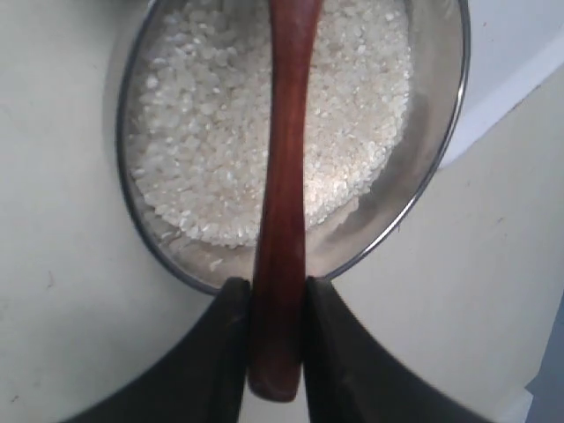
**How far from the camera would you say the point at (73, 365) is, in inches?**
8.4

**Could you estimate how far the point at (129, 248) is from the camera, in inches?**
7.9

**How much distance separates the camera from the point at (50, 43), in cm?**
15.0

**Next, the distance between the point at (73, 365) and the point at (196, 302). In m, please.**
0.064

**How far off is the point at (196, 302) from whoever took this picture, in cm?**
23.8

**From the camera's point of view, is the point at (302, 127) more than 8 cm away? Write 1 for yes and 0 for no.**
1

